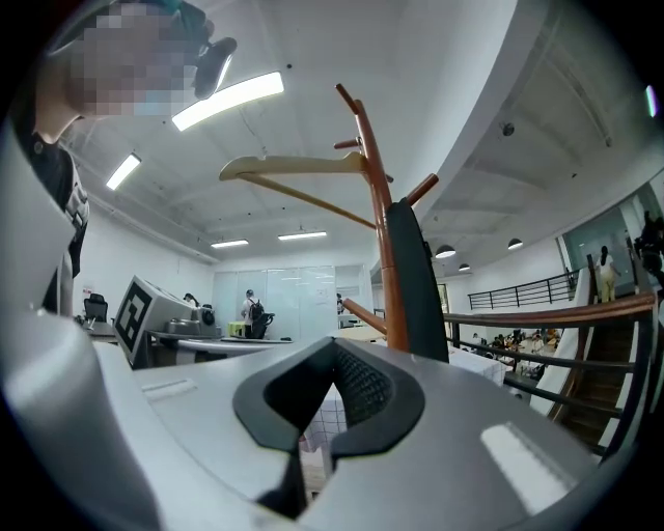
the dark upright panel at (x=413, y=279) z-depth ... 0.18 meters.
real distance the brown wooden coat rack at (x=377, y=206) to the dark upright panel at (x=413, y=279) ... 0.13 meters.
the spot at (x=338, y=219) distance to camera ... 4.32 meters.
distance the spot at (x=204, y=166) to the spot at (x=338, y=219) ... 3.41 meters.
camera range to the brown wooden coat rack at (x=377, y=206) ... 0.24 meters.
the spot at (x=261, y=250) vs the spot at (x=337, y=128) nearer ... The spot at (x=337, y=128).
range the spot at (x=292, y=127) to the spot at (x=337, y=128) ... 0.69 meters.
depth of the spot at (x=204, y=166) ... 2.21 meters.
